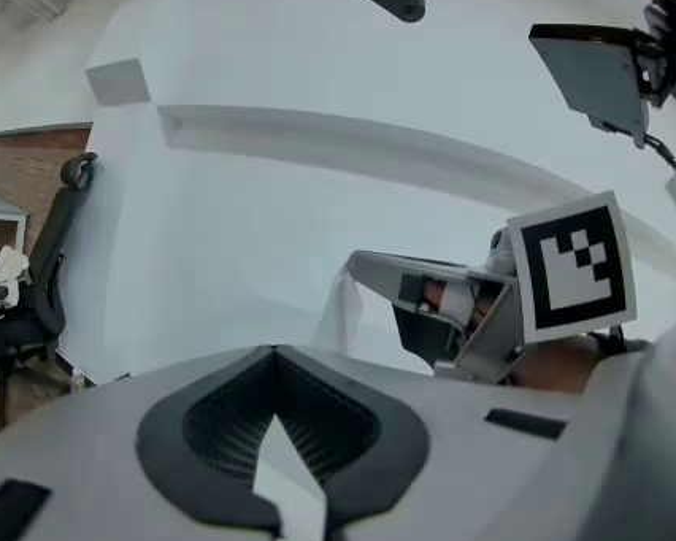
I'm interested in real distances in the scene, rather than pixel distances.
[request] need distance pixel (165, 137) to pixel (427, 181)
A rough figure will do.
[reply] About 120 cm.
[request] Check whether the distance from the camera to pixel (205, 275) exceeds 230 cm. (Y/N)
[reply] N.
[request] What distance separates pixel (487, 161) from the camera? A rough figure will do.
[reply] About 89 cm.
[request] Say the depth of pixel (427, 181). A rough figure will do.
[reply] About 96 cm.
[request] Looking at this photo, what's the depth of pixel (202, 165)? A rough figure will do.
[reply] About 89 cm.
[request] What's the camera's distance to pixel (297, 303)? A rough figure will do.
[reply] About 99 cm.
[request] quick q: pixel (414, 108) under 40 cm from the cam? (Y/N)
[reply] N.
